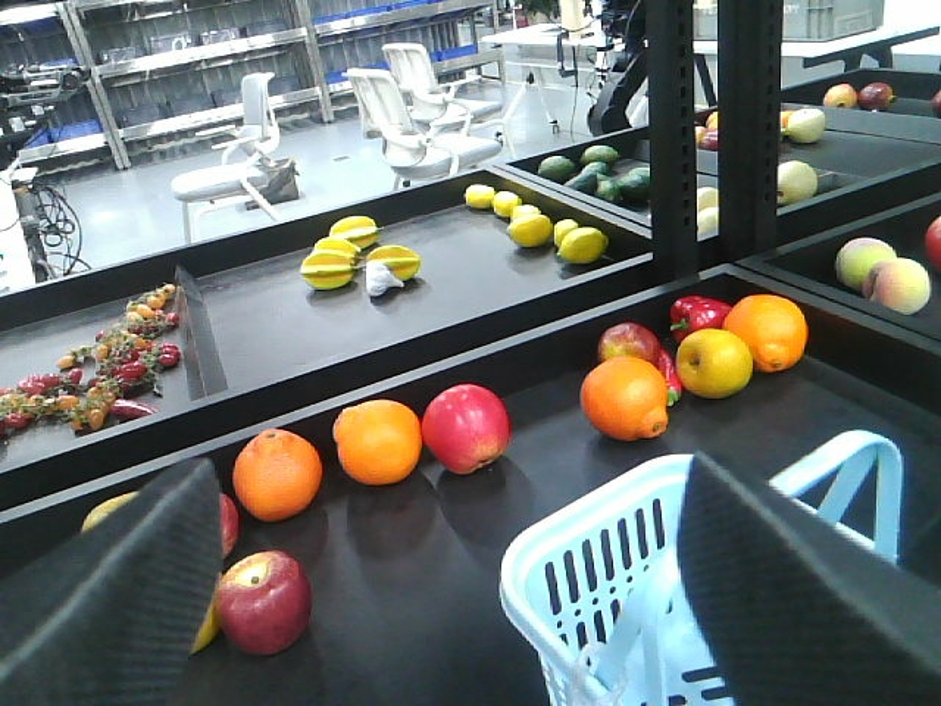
Lining my fingers up with the pale blue-white slotted plastic basket located at x=593, y=594 takes a sideways move of 4.1 in right.
The approach depth from the fingertips to the pale blue-white slotted plastic basket located at x=593, y=594 is about 12.2 in.
